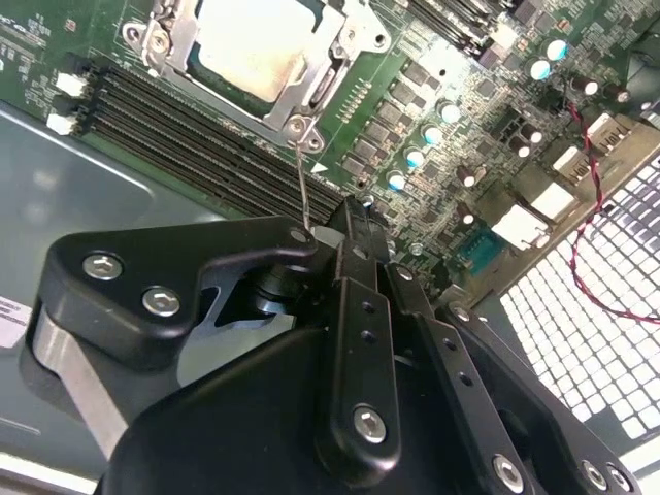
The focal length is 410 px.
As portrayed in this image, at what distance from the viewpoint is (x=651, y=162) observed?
0.549 ft

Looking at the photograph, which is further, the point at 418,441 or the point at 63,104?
the point at 63,104

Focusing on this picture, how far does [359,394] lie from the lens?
0.218ft

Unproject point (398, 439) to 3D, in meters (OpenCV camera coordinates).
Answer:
(0.011, 0.030, 0.063)

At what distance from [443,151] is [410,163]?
0.020m

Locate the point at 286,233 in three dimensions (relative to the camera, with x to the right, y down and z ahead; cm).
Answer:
(-1.1, -0.3, 10.9)

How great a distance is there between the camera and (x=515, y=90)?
7.42 inches

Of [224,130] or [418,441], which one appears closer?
[418,441]

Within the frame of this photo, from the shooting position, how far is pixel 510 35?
0.527 ft

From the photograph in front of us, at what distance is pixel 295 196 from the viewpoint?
0.219m

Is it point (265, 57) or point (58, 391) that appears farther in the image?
point (265, 57)

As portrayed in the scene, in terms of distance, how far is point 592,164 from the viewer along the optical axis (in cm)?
16.7

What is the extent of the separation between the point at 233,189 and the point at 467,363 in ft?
0.530

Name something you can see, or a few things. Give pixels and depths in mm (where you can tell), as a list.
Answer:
- thin wire locking lever (301, 180)
- cpu cover (345, 46): 177 mm

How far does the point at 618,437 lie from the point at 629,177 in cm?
10.5

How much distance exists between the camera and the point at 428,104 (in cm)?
19.3

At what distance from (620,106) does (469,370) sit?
0.543 feet

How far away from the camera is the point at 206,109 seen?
0.196 meters
